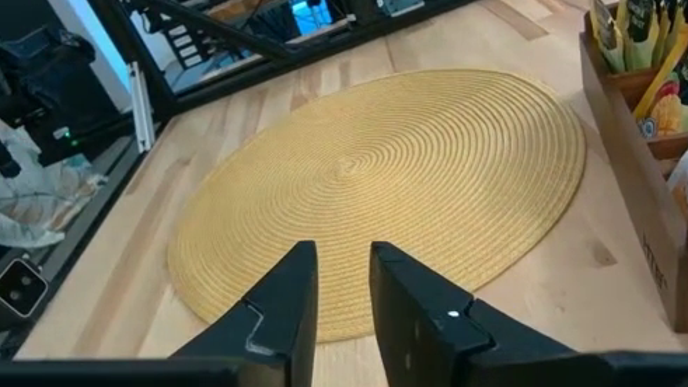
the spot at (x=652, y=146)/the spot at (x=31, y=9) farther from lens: The spot at (x=31, y=9).
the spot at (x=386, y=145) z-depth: 42.2 centimetres.
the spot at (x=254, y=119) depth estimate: 60.4 centimetres.
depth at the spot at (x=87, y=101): 312.8 centimetres.
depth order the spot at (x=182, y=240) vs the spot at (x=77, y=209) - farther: The spot at (x=77, y=209).
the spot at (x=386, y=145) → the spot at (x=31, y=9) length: 342.2 centimetres.
